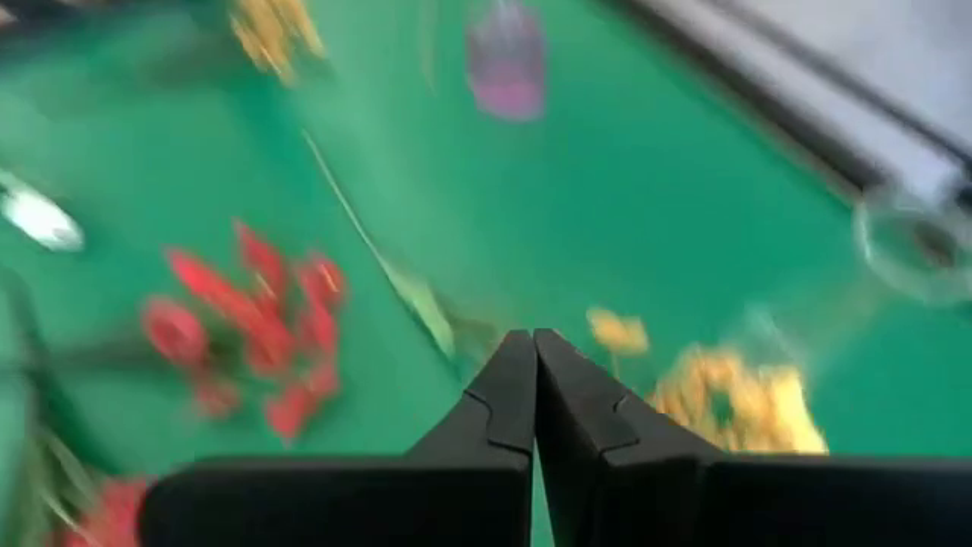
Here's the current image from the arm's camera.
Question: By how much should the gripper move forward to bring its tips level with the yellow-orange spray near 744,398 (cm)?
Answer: 15.2 centimetres.

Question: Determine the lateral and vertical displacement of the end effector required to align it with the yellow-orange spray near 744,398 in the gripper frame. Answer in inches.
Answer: Right by 5.7 inches, then down by 4.7 inches.

